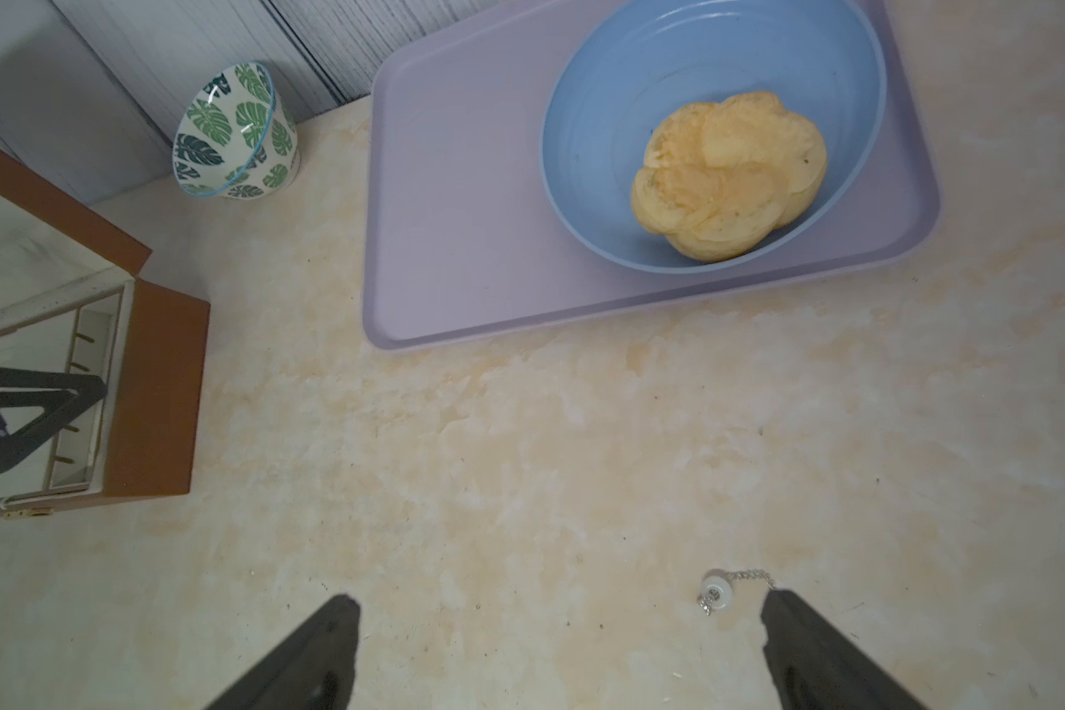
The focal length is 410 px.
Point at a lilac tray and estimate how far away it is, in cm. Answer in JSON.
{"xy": [476, 265], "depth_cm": 31.7}
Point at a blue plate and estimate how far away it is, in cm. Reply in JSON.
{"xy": [722, 34], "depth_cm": 28.2}
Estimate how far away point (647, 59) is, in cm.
29.2
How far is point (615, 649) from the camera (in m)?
0.235
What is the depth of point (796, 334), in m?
0.238
